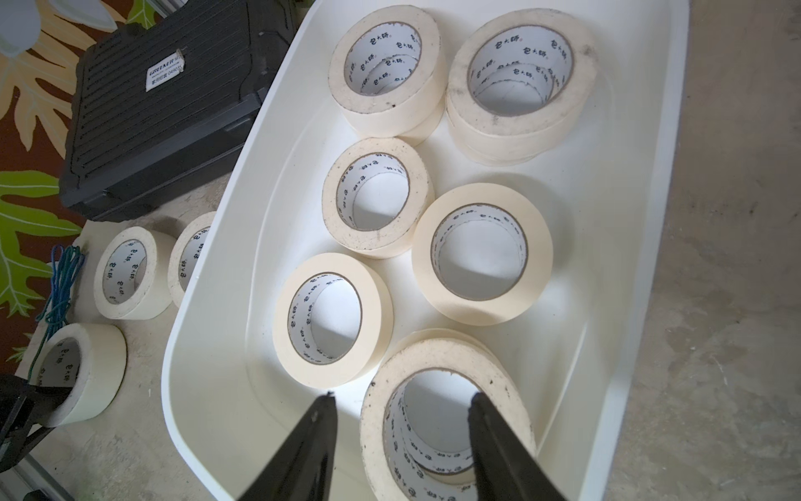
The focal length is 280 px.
I need to move sideways to line up with the tape roll at x=323, y=371, and the move is 69 mm to the left.
The fingertips would come level with the tape roll at x=323, y=371 after a forward move of 119 mm.
